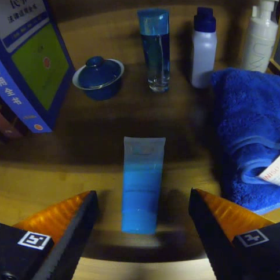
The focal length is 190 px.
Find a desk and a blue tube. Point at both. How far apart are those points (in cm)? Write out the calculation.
Desk: at (29, 182), depth ≈ 19.4 cm
Blue tube: at (141, 182), depth ≈ 17.7 cm
Offset in the image plane ≈ 14.1 cm
Depth offset = 19.4 - 17.7 = 1.7 cm
Distance = √(offset in the image plane² + depth offset²) = √(14.1² + 1.7²) = 14.2 cm
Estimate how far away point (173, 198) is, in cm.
17.1
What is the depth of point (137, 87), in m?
0.287
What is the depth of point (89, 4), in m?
0.233
